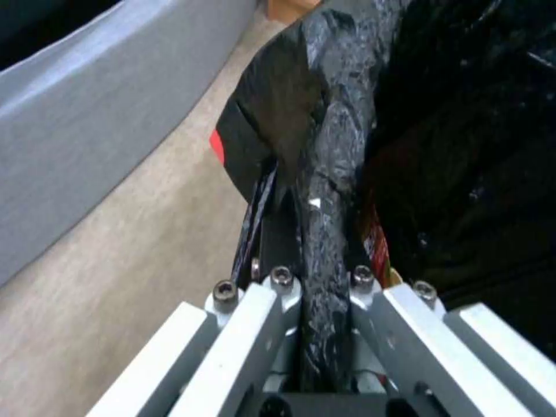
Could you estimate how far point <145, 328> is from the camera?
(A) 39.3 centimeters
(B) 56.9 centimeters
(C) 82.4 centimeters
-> (A)
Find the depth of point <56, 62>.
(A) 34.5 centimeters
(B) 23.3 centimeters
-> (A)
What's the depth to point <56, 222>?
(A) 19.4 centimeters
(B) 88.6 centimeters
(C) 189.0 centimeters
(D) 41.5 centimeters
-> (D)
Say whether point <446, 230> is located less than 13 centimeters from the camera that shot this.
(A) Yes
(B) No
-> (B)
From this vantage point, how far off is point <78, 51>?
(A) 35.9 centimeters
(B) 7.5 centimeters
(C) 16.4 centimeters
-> (A)
